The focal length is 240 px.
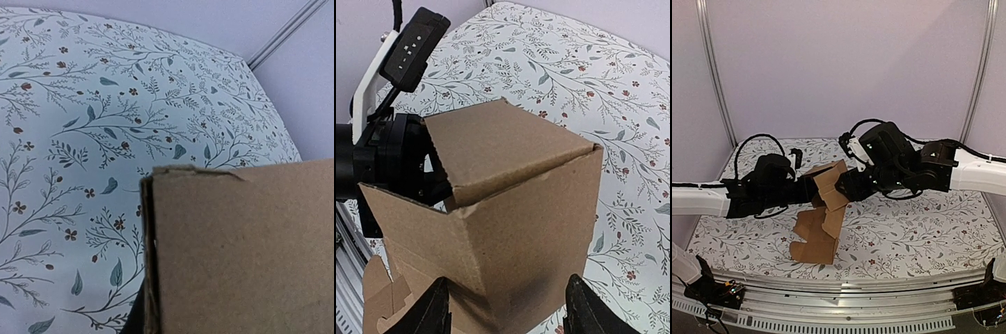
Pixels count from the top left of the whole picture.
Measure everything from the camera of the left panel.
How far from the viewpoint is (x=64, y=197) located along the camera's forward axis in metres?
0.245

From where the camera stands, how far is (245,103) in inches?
22.35

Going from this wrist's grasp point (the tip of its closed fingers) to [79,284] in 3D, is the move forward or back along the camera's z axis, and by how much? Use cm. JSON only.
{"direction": "forward", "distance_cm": 11.9}

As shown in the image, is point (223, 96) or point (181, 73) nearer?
point (181, 73)

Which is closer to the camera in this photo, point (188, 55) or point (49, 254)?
point (49, 254)

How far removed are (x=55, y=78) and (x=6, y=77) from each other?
2.95 inches

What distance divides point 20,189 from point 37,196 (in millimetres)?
21

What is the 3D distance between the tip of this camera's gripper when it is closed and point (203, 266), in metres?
0.050

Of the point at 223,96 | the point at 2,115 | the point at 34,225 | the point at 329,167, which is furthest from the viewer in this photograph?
the point at 223,96

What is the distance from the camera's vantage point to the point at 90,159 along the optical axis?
0.283 m

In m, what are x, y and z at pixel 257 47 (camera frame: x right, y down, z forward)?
(0.315, -0.408, 0.705)

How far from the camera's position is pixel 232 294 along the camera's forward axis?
0.049 m

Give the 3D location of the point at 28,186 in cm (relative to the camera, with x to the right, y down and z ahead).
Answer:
(-15.0, 2.2, 22.8)

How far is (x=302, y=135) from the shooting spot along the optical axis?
0.657 metres

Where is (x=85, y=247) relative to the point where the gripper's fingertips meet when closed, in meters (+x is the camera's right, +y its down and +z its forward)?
(-0.085, 0.035, 0.140)

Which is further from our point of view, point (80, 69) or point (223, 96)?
point (223, 96)

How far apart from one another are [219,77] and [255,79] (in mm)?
217

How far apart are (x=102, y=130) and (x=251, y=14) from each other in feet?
1.866

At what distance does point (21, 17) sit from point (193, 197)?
1.558 ft

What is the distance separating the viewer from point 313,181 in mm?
63

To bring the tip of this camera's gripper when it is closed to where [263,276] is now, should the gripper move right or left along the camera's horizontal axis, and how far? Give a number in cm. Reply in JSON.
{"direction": "right", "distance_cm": 2.6}

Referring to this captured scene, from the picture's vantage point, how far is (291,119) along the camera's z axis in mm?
686

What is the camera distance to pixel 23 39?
0.304 meters

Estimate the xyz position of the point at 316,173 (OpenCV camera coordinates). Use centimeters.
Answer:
(4.7, 0.2, 6.5)

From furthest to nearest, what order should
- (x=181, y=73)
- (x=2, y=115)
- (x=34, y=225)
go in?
(x=181, y=73) → (x=2, y=115) → (x=34, y=225)

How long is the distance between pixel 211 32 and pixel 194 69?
7.44 inches

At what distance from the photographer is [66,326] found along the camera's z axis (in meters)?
0.184
